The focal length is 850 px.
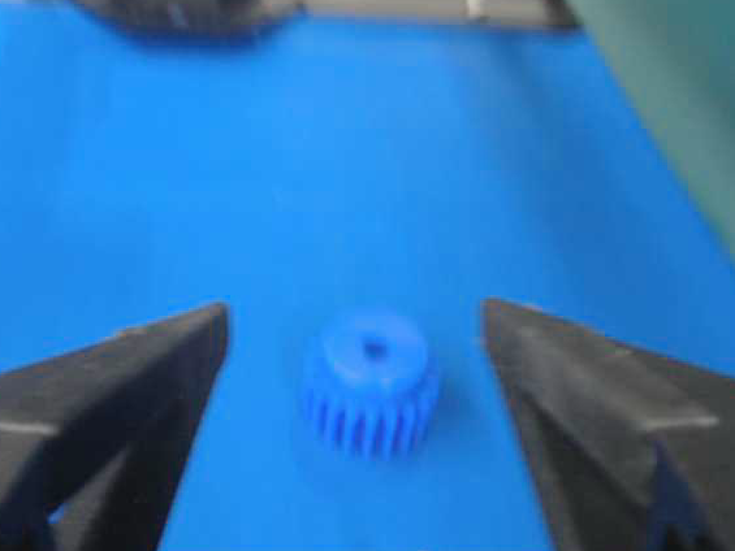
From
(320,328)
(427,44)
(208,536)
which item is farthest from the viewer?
(427,44)

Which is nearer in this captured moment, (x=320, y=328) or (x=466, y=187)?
(x=320, y=328)

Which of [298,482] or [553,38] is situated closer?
[298,482]

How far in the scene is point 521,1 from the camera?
0.81 m

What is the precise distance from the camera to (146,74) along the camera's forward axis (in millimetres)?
633

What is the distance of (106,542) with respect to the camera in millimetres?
116

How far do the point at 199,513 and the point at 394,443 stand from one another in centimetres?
9.2

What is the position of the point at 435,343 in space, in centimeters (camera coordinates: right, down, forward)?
(3.6, 3.6, 45.0)

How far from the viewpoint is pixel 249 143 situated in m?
0.58

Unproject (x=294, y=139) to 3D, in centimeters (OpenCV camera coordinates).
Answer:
(-5.1, -9.4, 58.9)

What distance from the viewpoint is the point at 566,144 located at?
24.51 inches

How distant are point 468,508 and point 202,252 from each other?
215 millimetres

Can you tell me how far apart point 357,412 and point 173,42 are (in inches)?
16.55

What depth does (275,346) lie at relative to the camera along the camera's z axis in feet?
1.44

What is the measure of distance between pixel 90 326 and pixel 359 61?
0.35 meters

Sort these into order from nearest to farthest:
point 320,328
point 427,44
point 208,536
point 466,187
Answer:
point 208,536 < point 320,328 < point 466,187 < point 427,44

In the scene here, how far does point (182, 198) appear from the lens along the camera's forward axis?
524mm

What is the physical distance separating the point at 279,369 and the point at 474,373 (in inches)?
3.95

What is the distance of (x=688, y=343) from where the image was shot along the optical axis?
1.547 feet

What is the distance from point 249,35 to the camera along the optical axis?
689mm

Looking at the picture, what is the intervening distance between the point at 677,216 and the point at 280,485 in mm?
342

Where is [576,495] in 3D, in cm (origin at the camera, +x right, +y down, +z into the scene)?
(3.1, 3.2, 12.3)

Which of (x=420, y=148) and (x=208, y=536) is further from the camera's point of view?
(x=420, y=148)
